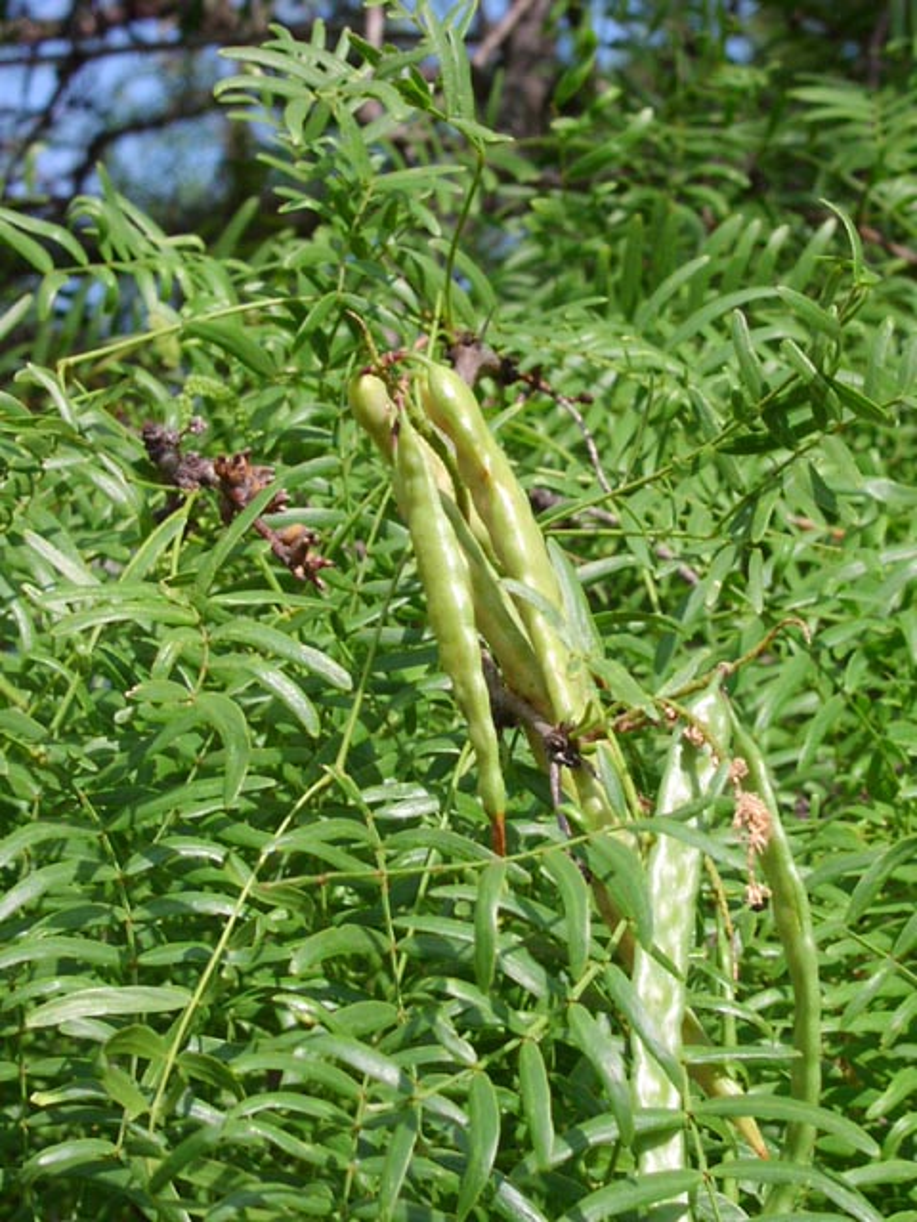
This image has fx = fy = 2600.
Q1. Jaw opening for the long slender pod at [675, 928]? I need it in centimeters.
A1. Around 1.1 centimeters, I'd say.

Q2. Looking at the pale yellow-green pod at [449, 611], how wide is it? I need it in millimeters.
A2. Looks like 12 millimeters.

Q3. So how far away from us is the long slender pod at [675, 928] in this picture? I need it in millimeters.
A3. Approximately 713 millimeters.

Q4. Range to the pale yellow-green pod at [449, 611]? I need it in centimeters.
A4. 70.0 centimeters from the camera.

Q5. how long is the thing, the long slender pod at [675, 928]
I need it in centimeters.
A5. Estimated 14.4 centimeters.

